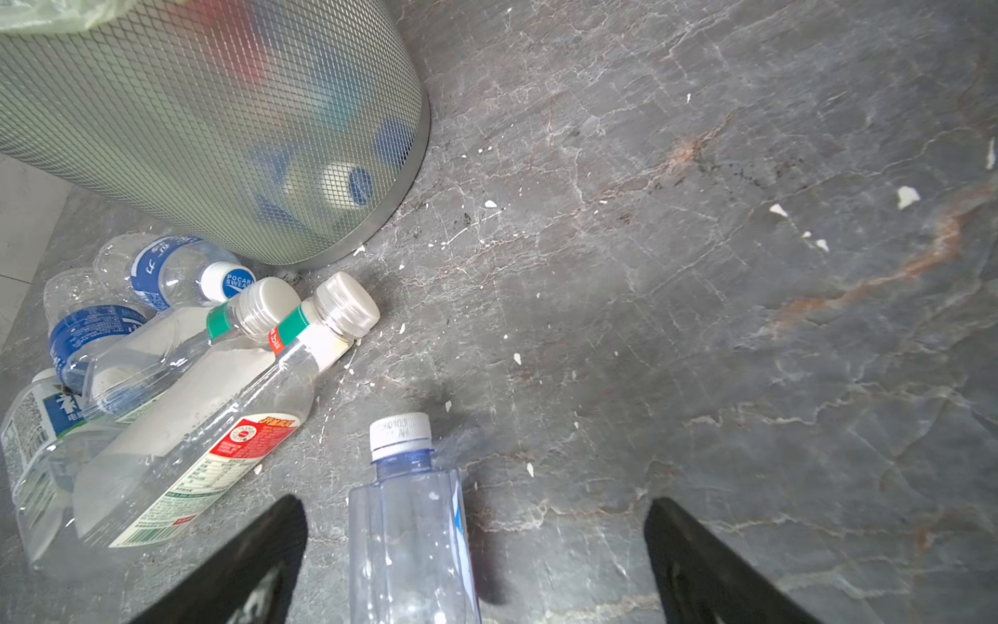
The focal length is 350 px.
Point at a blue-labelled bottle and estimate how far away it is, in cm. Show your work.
Pixel: (410, 564)
Endpoints: (349, 520), (465, 518)
Apparent size = √((465 − 349)² + (520 − 518)²) = 116 px
Physical size ≈ 5.3 cm
Distance = focal length × physical size / apparent size = 350 × 5.3 / 116 = 16.0 cm
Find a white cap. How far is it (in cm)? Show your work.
Pixel: (400, 434)
Endpoints: (370, 441), (430, 428)
Apparent size = √((430 − 370)² + (441 − 428)²) = 61 px
Physical size ≈ 3.1 cm
Distance = focal length × physical size / apparent size = 350 × 3.1 / 61 = 17.8 cm
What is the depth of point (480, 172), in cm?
25.7
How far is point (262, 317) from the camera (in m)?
0.238
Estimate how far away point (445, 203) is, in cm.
26.1
